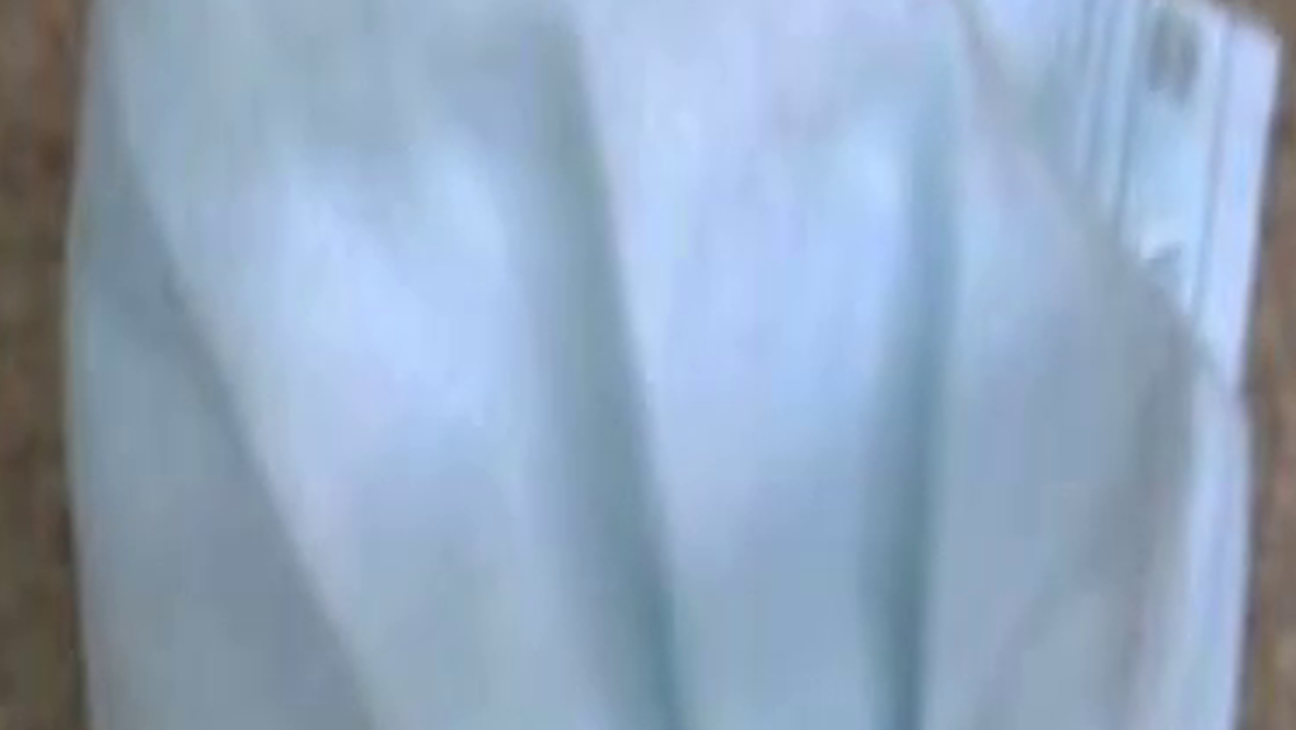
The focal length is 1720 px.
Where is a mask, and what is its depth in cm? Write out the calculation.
Pixel: (661, 532)
Edge pixels: (68, 454), (1248, 454)
Apparent size = 1248 - 68 = 1180 px
Actual size ≈ 8.7 cm
Distance from the camera = focal length × actual size / apparent size = 1720 × 8.7 / 1180 = 12.7 cm
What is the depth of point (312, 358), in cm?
11.8
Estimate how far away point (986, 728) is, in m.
0.118
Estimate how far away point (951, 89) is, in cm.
12.1
